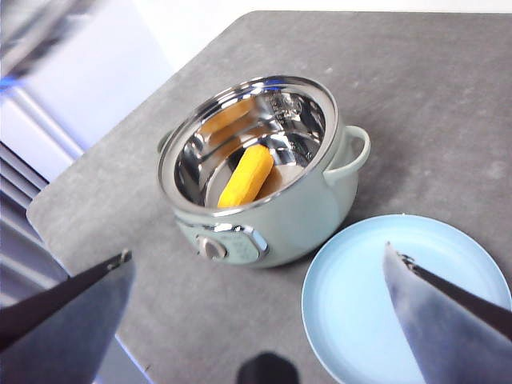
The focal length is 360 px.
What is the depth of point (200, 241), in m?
0.419
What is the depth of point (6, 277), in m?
1.426
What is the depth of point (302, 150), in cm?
52.7
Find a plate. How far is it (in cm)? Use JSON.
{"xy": [358, 342], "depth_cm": 37.2}
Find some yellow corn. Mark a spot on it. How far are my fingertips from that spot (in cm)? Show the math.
Where the fingertips would meet: pixel (262, 260), depth ≈ 13.4 cm
Yellow corn: pixel (254, 166), depth ≈ 48.3 cm
Forward = object depth - fingertip depth = 48.3 - 13.4 = 34.9 cm
Right of the fingertips ≈ -1.0 cm
Down from the fingertips ≈ -5.9 cm
Straight-line distance = √(forward² + right² + down²) = √(34.9² + (-1.0)² + (-5.9)²) = 35.4 cm
